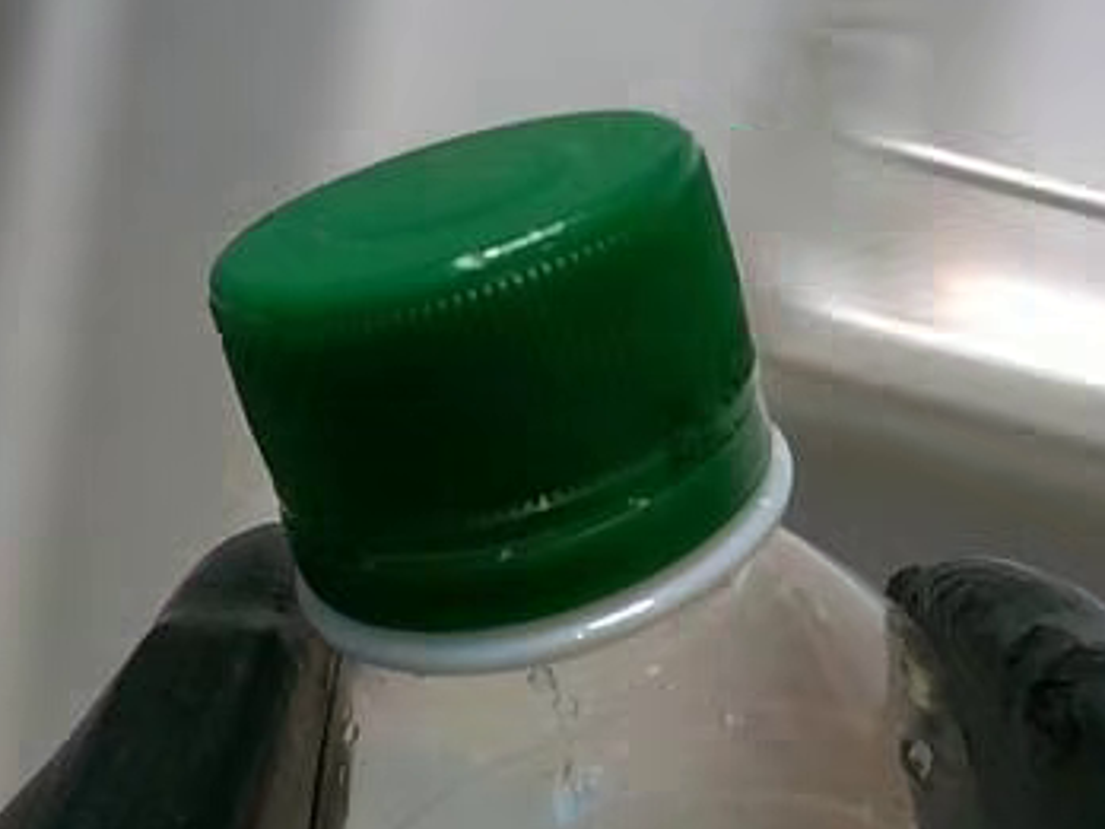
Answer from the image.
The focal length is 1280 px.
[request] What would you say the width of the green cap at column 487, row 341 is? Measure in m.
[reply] about 0.029 m
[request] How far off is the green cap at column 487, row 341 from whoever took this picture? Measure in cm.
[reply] about 6.4 cm
